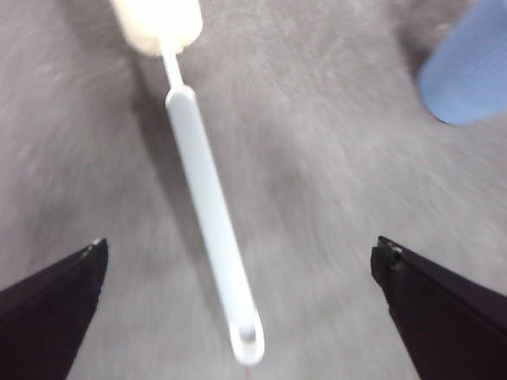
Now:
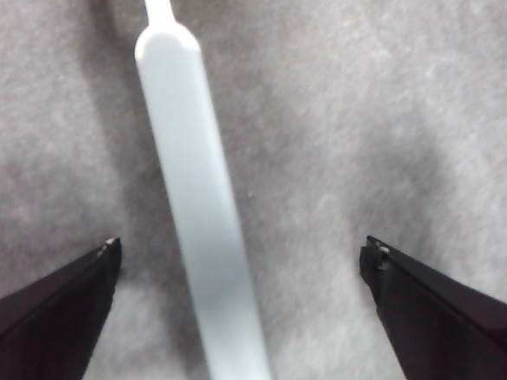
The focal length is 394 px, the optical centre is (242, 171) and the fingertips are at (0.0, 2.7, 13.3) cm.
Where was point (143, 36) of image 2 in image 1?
[169, 94]
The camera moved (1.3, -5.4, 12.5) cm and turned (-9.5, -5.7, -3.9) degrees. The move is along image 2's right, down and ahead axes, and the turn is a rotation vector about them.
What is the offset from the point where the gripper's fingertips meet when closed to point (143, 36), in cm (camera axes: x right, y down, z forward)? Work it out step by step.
Match in image 1: (169, 94)
Lens distortion: small
With the camera's turn undone = (169, 94) rotated by (9.5, 5.7, 3.9) degrees = (214, 21)
Shift in x = 214 − 143 = 71 px
Pixels from centre = 214 − 242 = -28 px
Depth = (focal length × move right − pixels from centre × move ahead) / shift = (394 × 1.3 − (-28) × 12.5) / 71 = (512.2 − (-350)) / 71 = 862.2 / 71 = 12.1 cm
Right of the camera = (x − centre x) × depth / focal length = (143 − 242) × 12.1 / 394 = -3.0 cm
Down from the camera = (y − centre y) × depth / focal length = (36 − 171) × 12.1 / 394 = -4.1 cm
Offset = (right, down, depth) − fingertips = (-3.0, -4.1, 12.1) − (0.0, 2.7, 13.3) = (-3.0, -6.8, -1.2) cm
Between the fingers? no
